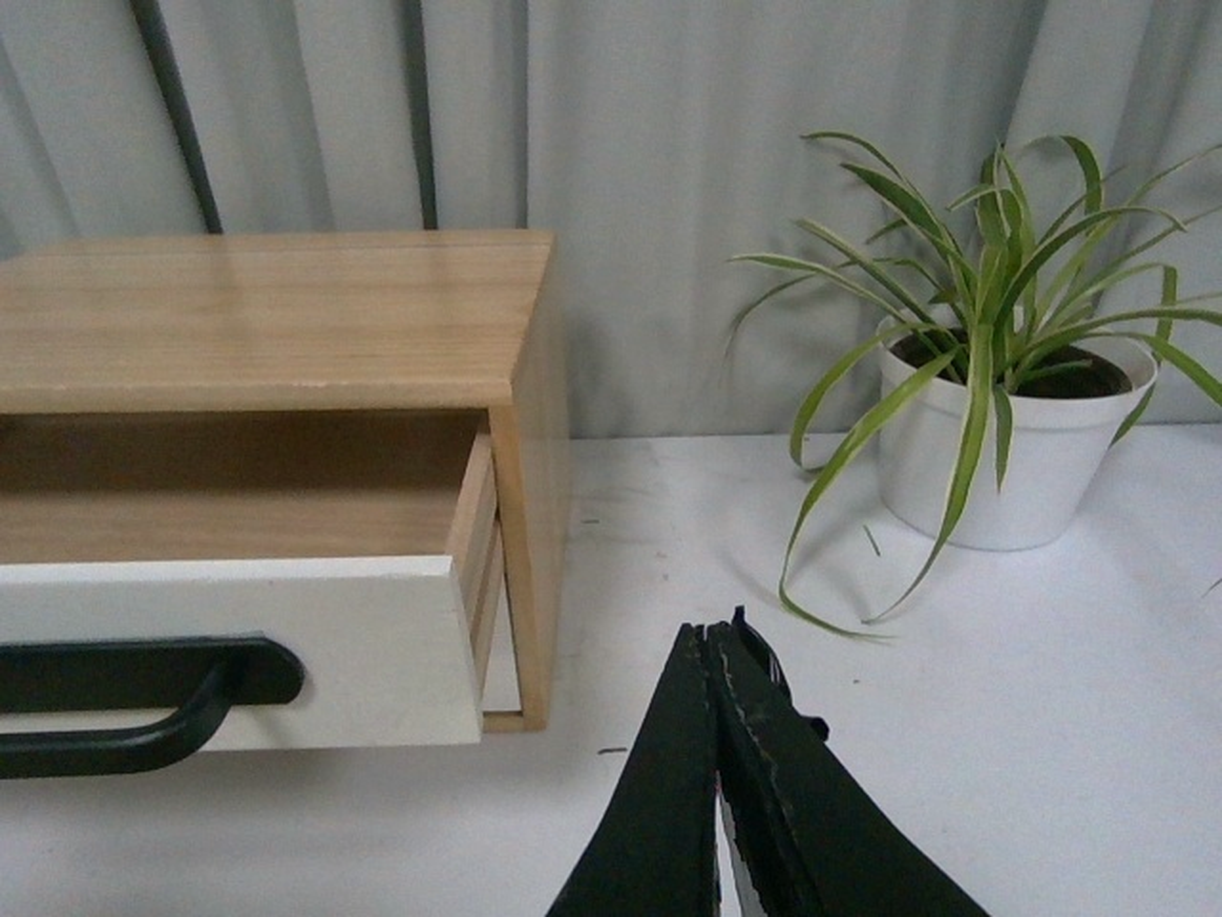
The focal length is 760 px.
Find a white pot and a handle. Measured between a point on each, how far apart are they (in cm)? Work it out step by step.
White pot: at (1062, 438), depth ≈ 47.5 cm
Handle: at (249, 669), depth ≈ 22.7 cm
Gap in the image plane ≈ 40.0 cm
Depth gap = 47.5 − 22.7 = 24.8 cm
Distance = √(gap in the image plane² + depth gap²) = √(40.0² + 24.8²) = 47.1 cm
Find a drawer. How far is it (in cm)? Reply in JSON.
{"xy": [333, 533], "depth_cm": 34.4}
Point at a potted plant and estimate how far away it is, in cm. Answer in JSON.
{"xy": [978, 352], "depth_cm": 44.8}
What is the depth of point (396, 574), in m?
0.219
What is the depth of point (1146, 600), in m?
0.496
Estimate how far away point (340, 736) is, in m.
0.248
